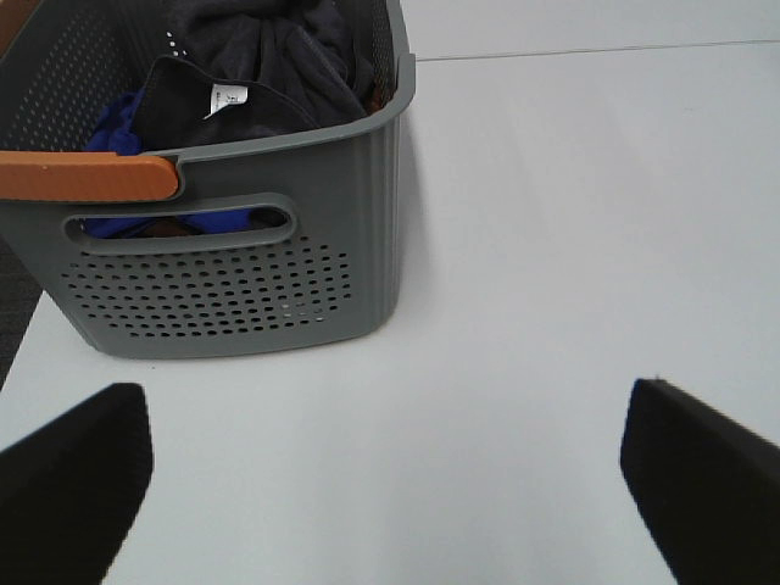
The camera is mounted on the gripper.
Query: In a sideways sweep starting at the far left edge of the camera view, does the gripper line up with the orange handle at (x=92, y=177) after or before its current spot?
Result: Before
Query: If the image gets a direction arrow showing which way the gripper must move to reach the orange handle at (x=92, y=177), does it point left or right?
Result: Left
